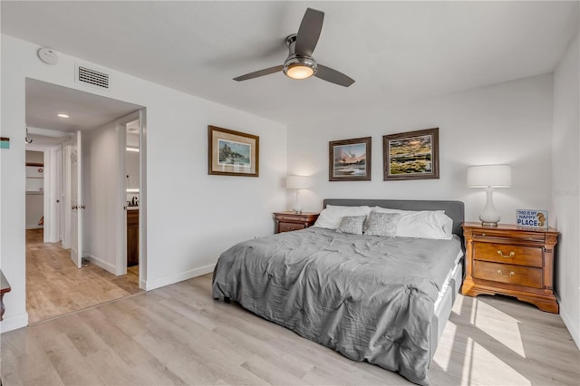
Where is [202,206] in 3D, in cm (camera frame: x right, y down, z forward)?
(-124, 19, 392)

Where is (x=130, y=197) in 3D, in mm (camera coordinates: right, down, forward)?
(-3149, 99, 5484)

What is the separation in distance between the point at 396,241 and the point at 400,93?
1973mm

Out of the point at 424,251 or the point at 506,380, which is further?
the point at 424,251

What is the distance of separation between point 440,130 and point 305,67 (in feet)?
8.27

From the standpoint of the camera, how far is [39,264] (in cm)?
436

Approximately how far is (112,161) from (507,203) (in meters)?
5.27

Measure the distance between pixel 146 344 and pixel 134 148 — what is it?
4.16m

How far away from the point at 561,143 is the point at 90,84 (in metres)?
4.73

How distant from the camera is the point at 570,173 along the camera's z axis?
94.9 inches

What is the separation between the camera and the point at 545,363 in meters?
1.90

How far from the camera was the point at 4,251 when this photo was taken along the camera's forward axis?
231 cm

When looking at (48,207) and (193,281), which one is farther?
(48,207)

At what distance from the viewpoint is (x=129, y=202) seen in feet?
17.6

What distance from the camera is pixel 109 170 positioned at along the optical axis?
4.11 metres

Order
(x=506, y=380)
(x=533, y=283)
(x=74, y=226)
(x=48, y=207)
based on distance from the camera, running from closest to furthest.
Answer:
(x=506, y=380) → (x=533, y=283) → (x=74, y=226) → (x=48, y=207)

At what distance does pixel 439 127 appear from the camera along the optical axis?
3809mm

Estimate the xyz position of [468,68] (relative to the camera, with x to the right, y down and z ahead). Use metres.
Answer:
(1.90, -1.32, 2.94)

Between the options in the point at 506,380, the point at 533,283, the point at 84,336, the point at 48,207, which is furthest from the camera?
the point at 48,207

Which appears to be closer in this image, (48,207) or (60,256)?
(60,256)

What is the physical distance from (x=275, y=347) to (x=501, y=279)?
253cm

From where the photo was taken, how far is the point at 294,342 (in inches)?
85.7

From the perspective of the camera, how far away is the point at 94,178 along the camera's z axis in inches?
178
